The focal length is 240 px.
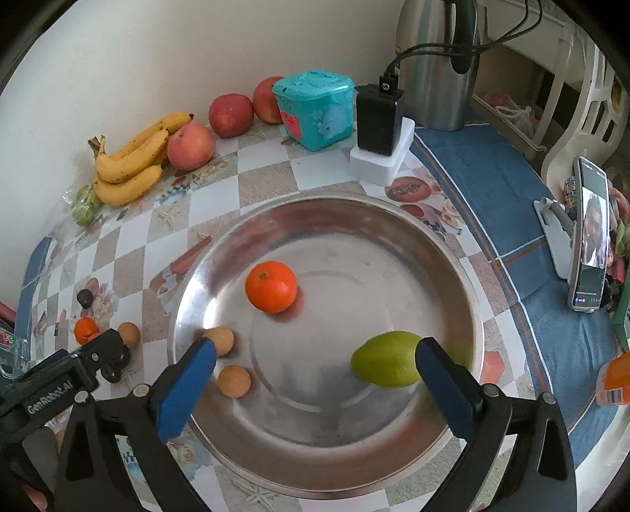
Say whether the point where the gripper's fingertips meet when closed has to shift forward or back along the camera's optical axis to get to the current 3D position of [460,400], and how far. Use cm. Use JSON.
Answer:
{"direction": "back", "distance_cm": 6.6}

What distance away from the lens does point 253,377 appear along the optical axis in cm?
17.5

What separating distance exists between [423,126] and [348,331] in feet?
1.036

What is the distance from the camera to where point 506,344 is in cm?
15.3

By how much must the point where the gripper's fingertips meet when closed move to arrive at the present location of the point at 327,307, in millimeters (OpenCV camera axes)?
(10, -7, 64)

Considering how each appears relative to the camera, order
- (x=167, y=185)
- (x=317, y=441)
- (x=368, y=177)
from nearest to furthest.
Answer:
(x=317, y=441) → (x=368, y=177) → (x=167, y=185)

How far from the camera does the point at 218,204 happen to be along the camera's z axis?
258mm

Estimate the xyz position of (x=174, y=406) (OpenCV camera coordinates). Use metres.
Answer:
(-0.048, 0.047, 0.064)

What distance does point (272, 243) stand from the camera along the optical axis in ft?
0.708

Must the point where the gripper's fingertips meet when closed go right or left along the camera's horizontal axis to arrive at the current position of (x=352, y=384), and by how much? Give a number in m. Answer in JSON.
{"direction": "right", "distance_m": 0.028}

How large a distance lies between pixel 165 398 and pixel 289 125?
1.007ft

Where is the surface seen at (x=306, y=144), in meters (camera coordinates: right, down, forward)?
(-0.010, -0.158, 0.272)

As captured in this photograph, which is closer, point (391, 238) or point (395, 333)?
point (395, 333)

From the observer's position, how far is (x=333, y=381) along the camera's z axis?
6.60 inches

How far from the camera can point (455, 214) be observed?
0.215 m

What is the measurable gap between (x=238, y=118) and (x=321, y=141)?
144 mm

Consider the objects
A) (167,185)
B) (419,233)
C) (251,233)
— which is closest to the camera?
(419,233)

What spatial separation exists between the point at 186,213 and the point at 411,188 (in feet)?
0.863

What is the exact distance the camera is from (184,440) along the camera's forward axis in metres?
0.153

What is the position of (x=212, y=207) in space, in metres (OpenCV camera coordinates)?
(-0.118, -0.074, 0.257)

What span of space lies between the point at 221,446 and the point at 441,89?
46.5 cm

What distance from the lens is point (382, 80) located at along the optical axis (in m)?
0.155

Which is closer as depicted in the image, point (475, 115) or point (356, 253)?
point (356, 253)

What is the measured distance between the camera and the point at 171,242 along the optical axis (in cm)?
24.5

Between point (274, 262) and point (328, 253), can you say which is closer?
point (274, 262)

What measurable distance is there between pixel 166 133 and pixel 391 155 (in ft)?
1.044

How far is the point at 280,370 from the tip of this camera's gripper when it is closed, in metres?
0.067
